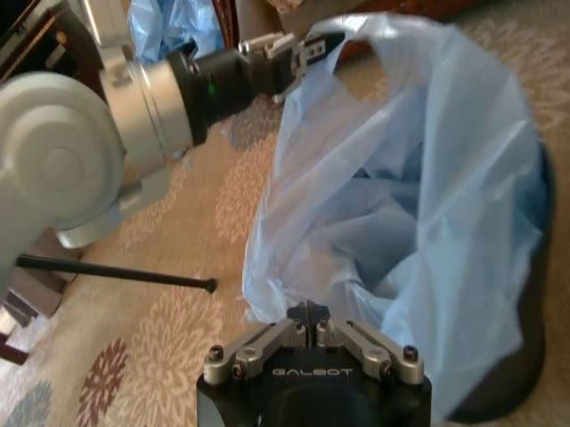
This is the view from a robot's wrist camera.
camera depth of pixel <290, 376> - 11.9 cm
camera range to the trash bin @ <524, 356> - 31.6 cm
distance camera to pixel <136, 254> - 114.3 cm
